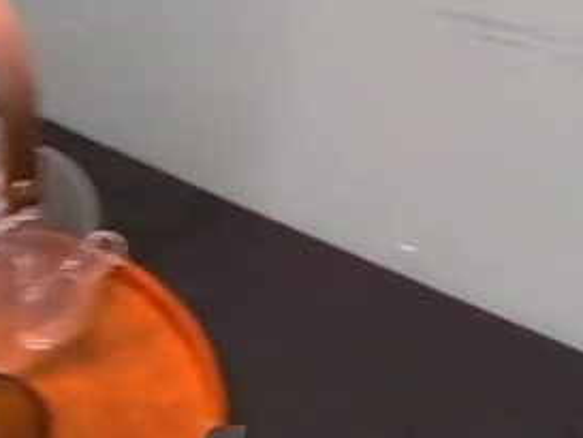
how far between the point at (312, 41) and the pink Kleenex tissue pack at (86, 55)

I can't spot any pink Kleenex tissue pack.

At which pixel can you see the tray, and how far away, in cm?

(139, 407), 38.5 centimetres

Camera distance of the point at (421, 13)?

Depth: 44.9 centimetres.

